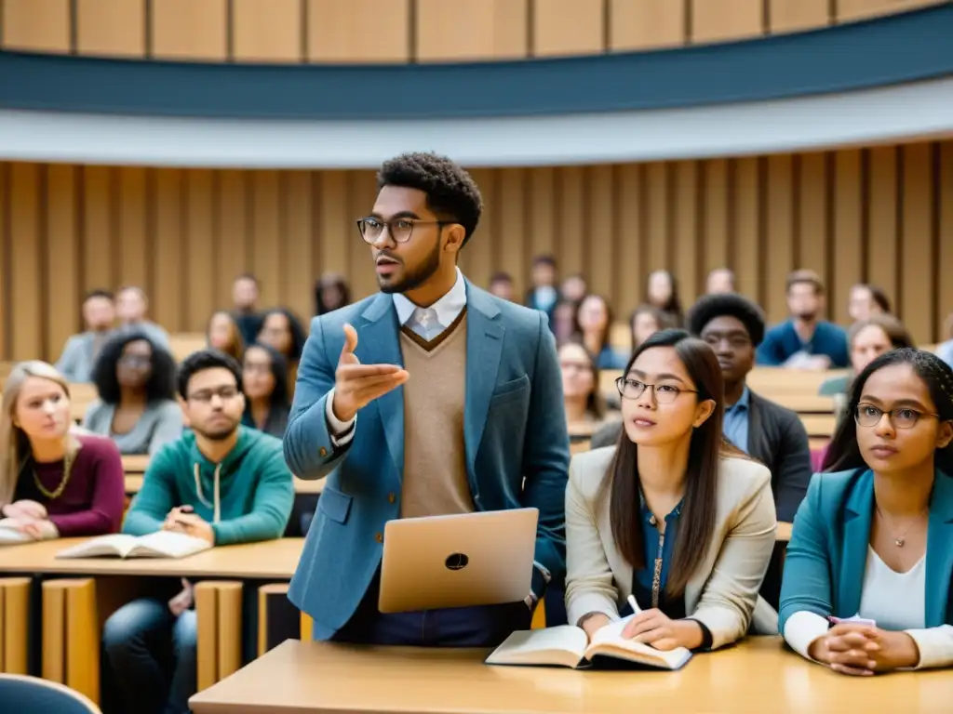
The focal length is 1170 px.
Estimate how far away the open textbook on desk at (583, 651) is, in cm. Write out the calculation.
Endpoints: (491, 651), (691, 657)
Physical size ≈ 34.4 cm
Size in the image = sqrt((691 - 491)^2 + (657 - 651)^2) = 200 px
Depth = focal length * physical size / size in the image = 1170 * 34.4 / 200 = 201.2 cm
